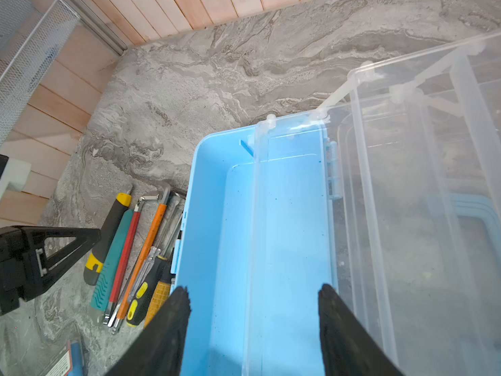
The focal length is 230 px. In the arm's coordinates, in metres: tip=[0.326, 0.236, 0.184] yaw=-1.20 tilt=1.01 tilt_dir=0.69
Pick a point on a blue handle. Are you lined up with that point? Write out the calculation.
Blue handle: pixel (107, 275)
Where the gripper would land if lowered straight down: (320, 293)
Offset right in the picture ≈ -0.319 m
Offset up in the picture ≈ 0.025 m
Picture right, in the arm's axes = (cos(yaw), sin(yaw)) = (cos(-1.20), sin(-1.20)) = (0.362, -0.932)
Picture up, in the arm's axes = (-sin(yaw), cos(yaw)) = (0.932, 0.362)
Move = offset right × picture right + offset up × picture up = -0.319 × (0.362, -0.932) + 0.025 × (0.932, 0.362) = (-0.092, 0.306) m
Goal = tip + move = (0.326, 0.236) + (-0.092, 0.306) = (0.234, 0.542) m
Distance to move = √((-0.092)² + 0.306²) = 0.320 m
Lined up (within 0.02 m)? 0.320 ≥ 0.02, so no
